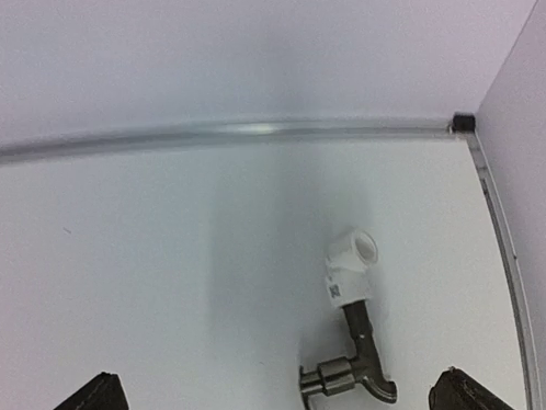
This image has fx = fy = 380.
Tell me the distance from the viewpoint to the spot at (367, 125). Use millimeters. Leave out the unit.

425

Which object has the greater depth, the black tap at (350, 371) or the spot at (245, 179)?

spot at (245, 179)

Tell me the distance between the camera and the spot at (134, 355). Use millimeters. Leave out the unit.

303

